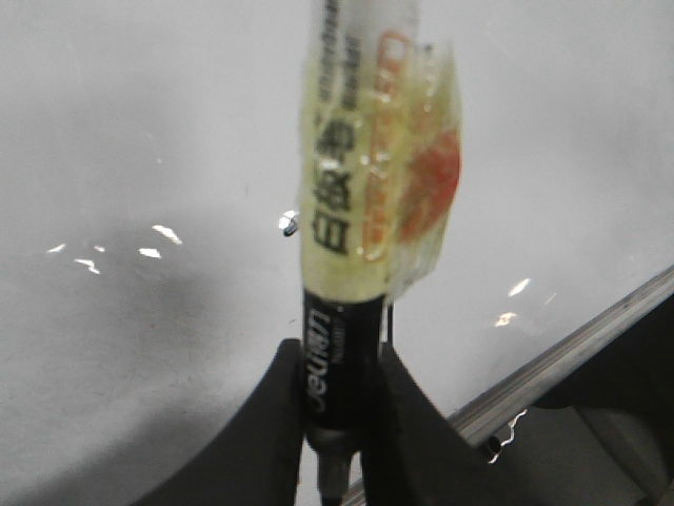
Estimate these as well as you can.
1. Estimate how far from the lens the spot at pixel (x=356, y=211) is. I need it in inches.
Looks like 2.9 inches.
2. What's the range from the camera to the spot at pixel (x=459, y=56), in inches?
Estimated at 8.5 inches.
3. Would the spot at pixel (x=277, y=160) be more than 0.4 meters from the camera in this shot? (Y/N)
N
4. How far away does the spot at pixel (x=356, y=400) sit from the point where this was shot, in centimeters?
The camera is 8.8 centimeters from the spot at pixel (x=356, y=400).
